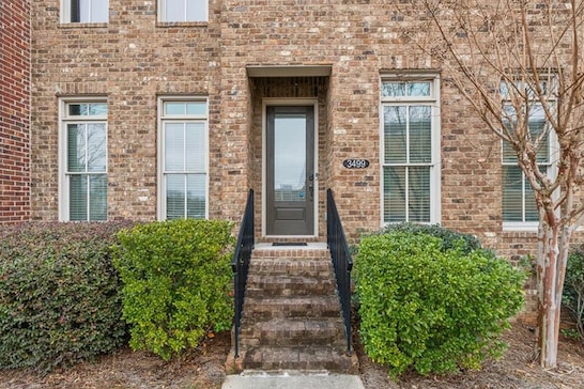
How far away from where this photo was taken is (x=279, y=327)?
3.81 meters

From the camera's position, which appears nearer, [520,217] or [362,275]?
[362,275]

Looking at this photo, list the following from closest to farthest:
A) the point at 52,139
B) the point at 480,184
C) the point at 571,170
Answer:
1. the point at 571,170
2. the point at 480,184
3. the point at 52,139

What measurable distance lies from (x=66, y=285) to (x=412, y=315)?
329 centimetres

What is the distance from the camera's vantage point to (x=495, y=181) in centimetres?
491

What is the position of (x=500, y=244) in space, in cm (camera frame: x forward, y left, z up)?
(486, -292, -70)

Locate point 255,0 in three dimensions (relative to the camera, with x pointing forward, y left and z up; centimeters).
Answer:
(506, 51, 271)

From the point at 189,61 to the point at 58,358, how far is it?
4298 mm

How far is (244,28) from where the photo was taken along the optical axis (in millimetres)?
5058

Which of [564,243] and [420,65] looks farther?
[420,65]

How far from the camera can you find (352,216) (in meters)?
4.89

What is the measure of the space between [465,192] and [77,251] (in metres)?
4.85

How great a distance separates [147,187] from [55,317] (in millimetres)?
2495

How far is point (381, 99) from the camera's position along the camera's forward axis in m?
5.08

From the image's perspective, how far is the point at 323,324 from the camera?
12.7 feet

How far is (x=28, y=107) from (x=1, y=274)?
339 cm

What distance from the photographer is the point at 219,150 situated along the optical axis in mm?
5620

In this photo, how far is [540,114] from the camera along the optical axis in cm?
504

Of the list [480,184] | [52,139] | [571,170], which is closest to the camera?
[571,170]

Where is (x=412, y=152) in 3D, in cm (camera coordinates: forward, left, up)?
(511, -175, 61)

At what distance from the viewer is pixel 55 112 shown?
19.0 ft

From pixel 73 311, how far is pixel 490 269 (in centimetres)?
403
